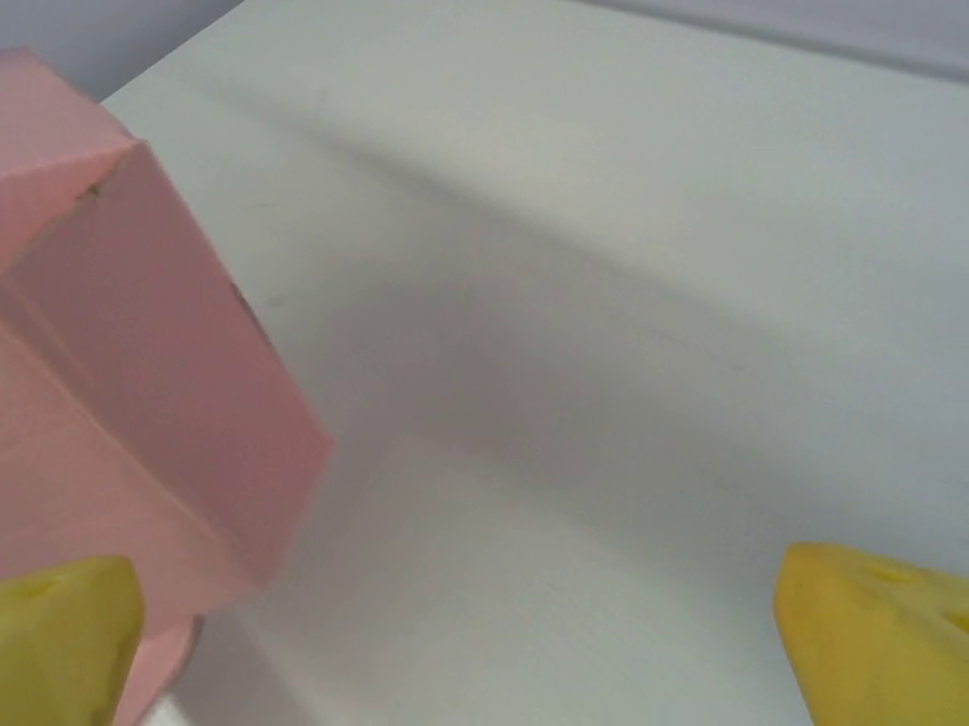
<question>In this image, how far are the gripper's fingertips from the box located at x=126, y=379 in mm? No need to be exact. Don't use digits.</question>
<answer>Eighty-eight millimetres</answer>
